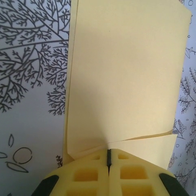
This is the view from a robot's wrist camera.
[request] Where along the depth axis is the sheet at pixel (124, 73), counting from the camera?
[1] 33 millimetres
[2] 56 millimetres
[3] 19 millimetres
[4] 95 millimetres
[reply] 4
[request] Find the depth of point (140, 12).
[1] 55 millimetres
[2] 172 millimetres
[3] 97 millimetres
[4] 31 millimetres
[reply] 3
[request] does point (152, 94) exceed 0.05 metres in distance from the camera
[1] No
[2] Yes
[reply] 2
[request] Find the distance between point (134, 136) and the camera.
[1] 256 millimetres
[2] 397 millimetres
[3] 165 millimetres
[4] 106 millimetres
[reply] 4
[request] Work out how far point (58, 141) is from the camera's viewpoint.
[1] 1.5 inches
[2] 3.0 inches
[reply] 2
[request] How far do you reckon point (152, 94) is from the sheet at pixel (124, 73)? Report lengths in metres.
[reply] 0.031 metres
